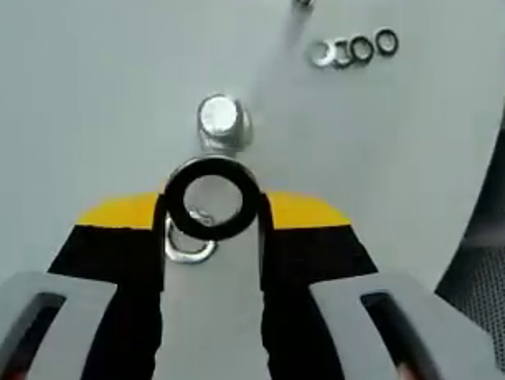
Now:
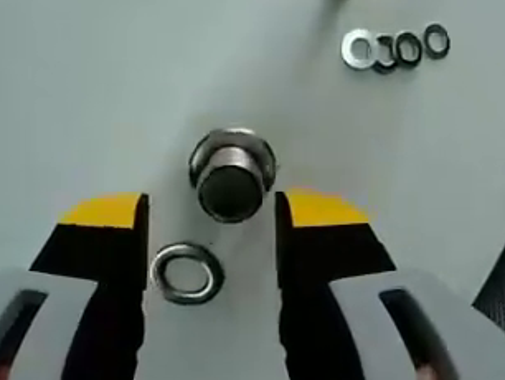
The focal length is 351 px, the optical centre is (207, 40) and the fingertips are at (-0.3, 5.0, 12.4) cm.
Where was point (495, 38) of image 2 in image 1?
[445, 38]
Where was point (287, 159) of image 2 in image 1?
[264, 157]
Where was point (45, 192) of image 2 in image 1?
[52, 198]
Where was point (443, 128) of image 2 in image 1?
[397, 114]
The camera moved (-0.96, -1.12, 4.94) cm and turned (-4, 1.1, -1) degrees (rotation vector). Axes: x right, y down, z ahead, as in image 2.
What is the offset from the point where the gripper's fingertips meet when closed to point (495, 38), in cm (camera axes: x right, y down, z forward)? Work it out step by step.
Same point in image 1: (445, 38)
Lens distortion: too large to triangulate
Depth by eye ≈ 15.9 cm
Right of the camera ≈ 17.5 cm
Down from the camera ≈ -0.1 cm
From the fingertips = (right, down, depth) - fingertips = (17.5, -0.1, 15.9) - (-0.3, 5.0, 12.4) = (17.8, -5.1, 3.5) cm
Would the fingertips close on that exact spot? no
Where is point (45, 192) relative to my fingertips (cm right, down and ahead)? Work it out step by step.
Same point in image 1: (52, 198)
Lens distortion: too large to triangulate
Depth by eye ≈ 15.8 cm
Right of the camera ≈ -8.5 cm
Down from the camera ≈ 8.0 cm
From the fingertips = (right, down, depth) - fingertips = (-8.5, 8.0, 15.8) - (-0.3, 5.0, 12.4) = (-8.2, 3.0, 3.4) cm
Would the fingertips close on that exact spot? no
